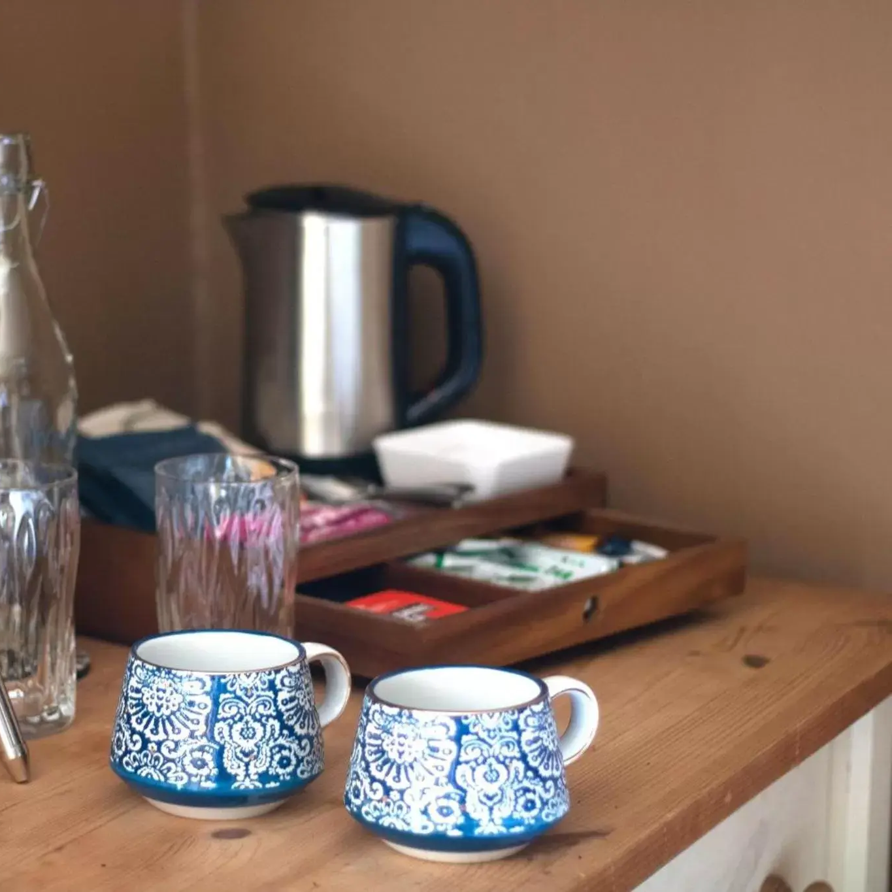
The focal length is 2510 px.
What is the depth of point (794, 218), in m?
1.646
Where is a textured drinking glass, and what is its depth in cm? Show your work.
Location: (14, 586)
Endpoints: (9, 461), (25, 736)
Size in pixels = √((25 − 9)² + (736 − 461)²) = 275 px
Actual size ≈ 15.7 cm
Depth = focal length × actual size / size in pixels = 2510 × 15.7 / 275 = 143.3 cm
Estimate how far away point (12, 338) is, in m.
1.537
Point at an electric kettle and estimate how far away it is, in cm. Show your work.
Location: (345, 321)
Endpoints: (337, 471), (350, 190)
Size in pixels = √((350 − 337)² + (471 − 190)²) = 281 px
Actual size ≈ 19.2 cm
Depth = focal length × actual size / size in pixels = 2510 × 19.2 / 281 = 171.5 cm
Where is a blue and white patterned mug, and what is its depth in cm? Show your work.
Location: (464, 760)
Endpoints: (346, 789), (598, 725)
Size in pixels = √((598 − 346)² + (789 − 725)²) = 260 px
Actual size ≈ 12.5 cm
Depth = focal length × actual size / size in pixels = 2510 × 12.5 / 260 = 120.7 cm
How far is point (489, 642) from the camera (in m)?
1.444
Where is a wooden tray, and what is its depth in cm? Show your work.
Location: (412, 532)
Endpoints: (74, 593), (604, 496)
Size in pixels = √((604 − 74)² + (593 − 496)²) = 539 px
Actual size ≈ 33.4 cm
Depth = focal length × actual size / size in pixels = 2510 × 33.4 / 539 = 155.5 cm
